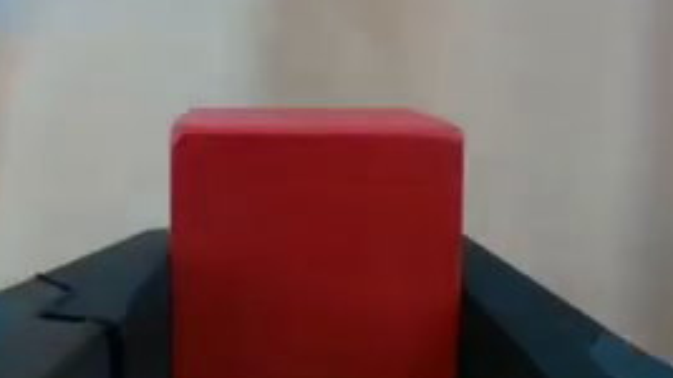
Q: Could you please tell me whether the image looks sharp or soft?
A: The image looks rather soft, and the background is especially blurry.
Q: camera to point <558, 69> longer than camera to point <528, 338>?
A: Yep
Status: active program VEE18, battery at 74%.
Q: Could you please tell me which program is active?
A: The active program is VEE18.
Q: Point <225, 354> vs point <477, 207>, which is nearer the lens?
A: Point <225, 354>
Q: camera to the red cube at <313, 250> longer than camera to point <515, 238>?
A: Nope
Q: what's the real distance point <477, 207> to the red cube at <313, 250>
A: ~3.7 inches
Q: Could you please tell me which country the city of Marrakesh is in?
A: Morocco
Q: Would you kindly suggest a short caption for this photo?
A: Red block between dark gripper fingers
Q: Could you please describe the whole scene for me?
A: A plain red block with slightly rounded corners fills the lower middle of the view. Dark gripper parts extend in from both sides at the bottom, and behind them is a blurred, pale grey and beige background.
